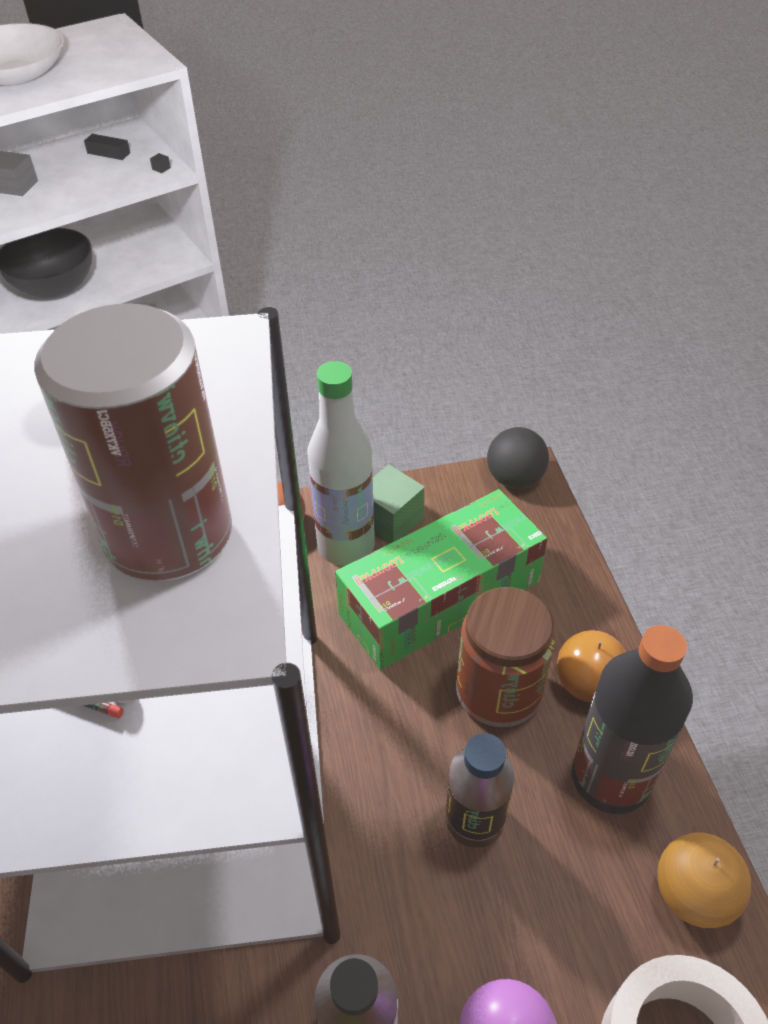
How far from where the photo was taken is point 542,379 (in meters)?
2.051

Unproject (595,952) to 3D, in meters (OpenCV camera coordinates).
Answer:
(0.160, 0.333, 0.690)

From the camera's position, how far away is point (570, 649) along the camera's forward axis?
80.7 centimetres

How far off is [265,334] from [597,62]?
304.2 cm

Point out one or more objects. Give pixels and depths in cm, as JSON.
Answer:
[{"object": "ball", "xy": [518, 457], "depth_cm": 95.5}, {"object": "bottle", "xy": [341, 471], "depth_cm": 83.1}]

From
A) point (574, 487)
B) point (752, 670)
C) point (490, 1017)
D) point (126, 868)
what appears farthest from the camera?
point (574, 487)

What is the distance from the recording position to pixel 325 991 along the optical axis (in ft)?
1.929

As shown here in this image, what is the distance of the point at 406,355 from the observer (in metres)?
2.112

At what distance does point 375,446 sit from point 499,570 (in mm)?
1087

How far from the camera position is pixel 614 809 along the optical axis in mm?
754

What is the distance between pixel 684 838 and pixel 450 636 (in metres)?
0.278

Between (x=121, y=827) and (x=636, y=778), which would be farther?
(x=636, y=778)

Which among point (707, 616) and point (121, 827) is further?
point (707, 616)

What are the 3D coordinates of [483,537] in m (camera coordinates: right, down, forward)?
(0.095, 0.024, 0.867)

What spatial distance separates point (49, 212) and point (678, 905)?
1.378 meters

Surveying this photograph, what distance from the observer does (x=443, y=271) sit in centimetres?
233.1

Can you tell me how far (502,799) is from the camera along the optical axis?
2.241ft

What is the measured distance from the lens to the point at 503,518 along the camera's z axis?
34.75 inches
